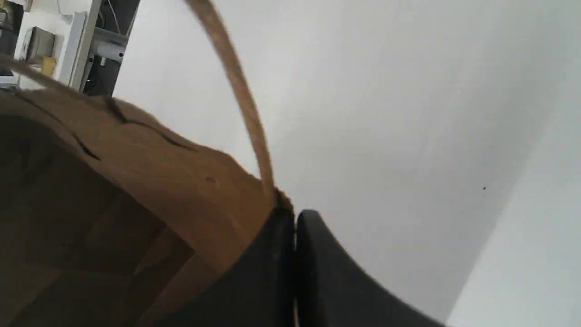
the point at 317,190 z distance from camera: 16.9 in
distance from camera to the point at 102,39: 81.6 in
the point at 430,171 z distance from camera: 13.3 in
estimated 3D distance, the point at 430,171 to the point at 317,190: 5.1 in
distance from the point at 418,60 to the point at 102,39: 81.2 in
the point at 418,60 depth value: 14.2 in
